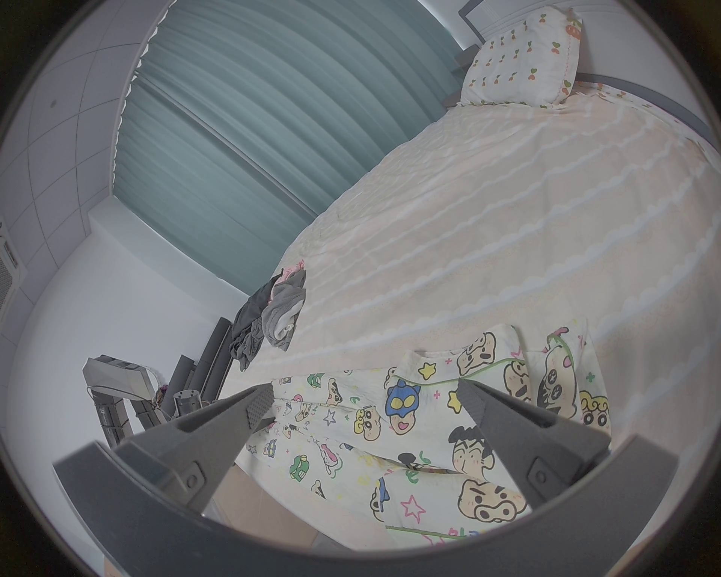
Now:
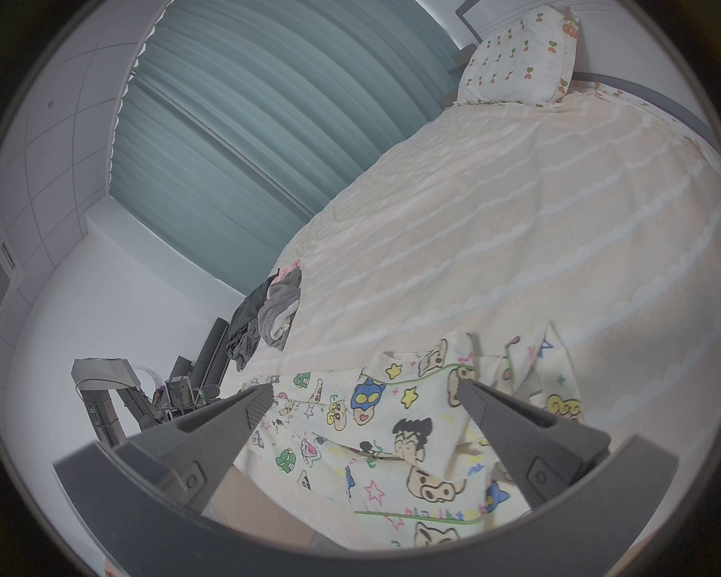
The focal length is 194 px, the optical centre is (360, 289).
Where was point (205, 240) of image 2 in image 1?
[208, 240]
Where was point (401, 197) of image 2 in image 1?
[405, 198]
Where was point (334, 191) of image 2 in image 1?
[338, 192]
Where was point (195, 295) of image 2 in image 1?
[199, 295]
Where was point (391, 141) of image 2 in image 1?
[394, 142]
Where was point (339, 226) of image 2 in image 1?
[343, 226]
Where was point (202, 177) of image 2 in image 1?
[205, 178]
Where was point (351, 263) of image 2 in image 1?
[355, 263]
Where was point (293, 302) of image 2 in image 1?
[297, 303]
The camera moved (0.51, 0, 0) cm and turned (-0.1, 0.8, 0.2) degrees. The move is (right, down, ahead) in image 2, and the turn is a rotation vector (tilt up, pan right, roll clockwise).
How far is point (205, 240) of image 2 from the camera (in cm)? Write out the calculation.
In image 1: (208, 240)
Lens distortion: too large to triangulate
Estimated depth ≈ 179.9 cm
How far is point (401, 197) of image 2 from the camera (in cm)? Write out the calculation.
In image 1: (405, 198)
Lens distortion: small
Without the rotation = (405, 198) rotated by (0.1, -0.8, -0.2) degrees = (402, 198)
Shift in x = 402 - 401 = 1 px, too small to triangulate
Estimated depth ≈ 50.2 cm
